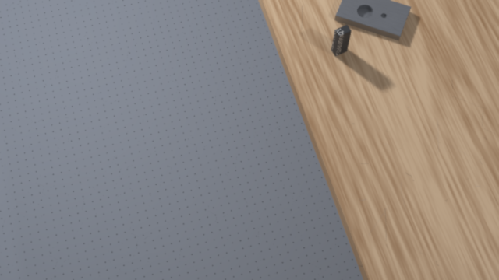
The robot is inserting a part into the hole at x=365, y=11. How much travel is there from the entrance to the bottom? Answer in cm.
0.8
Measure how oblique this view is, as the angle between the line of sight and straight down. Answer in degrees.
26
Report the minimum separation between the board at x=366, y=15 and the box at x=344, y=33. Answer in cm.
4.0
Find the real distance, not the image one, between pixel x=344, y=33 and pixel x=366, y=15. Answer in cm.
9.5
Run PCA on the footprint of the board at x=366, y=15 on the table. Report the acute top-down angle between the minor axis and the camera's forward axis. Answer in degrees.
22
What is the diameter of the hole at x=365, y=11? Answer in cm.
2.5
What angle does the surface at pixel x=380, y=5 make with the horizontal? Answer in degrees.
0
